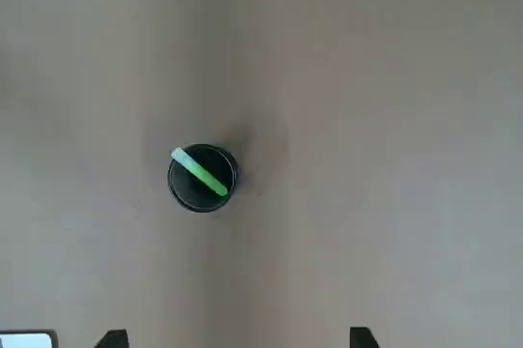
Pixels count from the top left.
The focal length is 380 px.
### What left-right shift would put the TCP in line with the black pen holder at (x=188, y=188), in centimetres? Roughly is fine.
9 left

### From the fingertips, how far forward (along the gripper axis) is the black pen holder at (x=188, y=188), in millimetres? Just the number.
343

